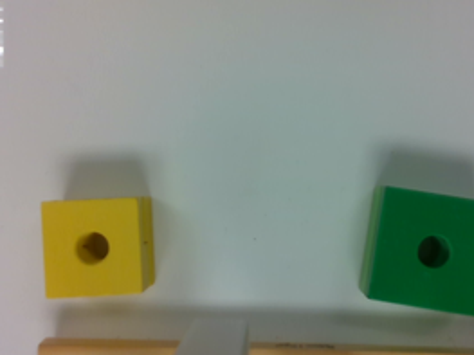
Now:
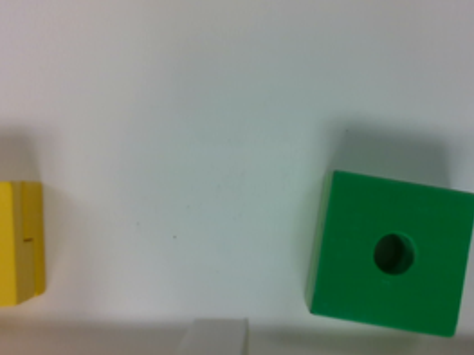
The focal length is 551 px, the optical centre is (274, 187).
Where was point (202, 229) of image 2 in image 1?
[277, 232]
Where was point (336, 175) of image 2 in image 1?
[387, 190]
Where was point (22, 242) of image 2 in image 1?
[143, 244]
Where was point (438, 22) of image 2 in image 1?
[466, 63]
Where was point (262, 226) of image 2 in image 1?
[324, 229]
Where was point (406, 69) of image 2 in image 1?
[440, 101]
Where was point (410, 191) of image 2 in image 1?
[446, 202]
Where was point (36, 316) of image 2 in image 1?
[148, 301]
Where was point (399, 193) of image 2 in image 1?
[437, 204]
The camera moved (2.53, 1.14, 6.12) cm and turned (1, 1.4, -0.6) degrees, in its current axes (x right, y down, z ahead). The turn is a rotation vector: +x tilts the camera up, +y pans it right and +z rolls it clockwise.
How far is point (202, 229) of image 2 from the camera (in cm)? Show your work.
Match in image 1: (277, 232)
Lens distortion: small
Without the rotation = (277, 232) rotated by (-1, -1.4, 0.6) degrees = (263, 242)
Disparity in x = 263 - 202 = 61 px
Pixels from centre = 263 - 274 = -11 px
Depth = (focal length * move right - pixels from centre * move ahead) / disparity = (551 * 2.53 - (-11) * 6.12) / 61 = (1394.03 - (-67.32)) / 61 = 1461.35 / 61 = 24.0 cm
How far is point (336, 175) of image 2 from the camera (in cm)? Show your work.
Match in image 1: (387, 190)
Lens distortion: small
Without the rotation = (387, 190) rotated by (-1, -1.4, 0.6) degrees = (373, 201)
Disparity in x = 373 - 336 = 37 px
Pixels from centre = 373 - 274 = 99 px
Depth = (focal length * move right - pixels from centre * move ahead) / disparity = (551 * 2.53 - 99 * 6.12) / 37 = (1394.03 - 605.88) / 37 = 788.15 / 37 = 21.3 cm
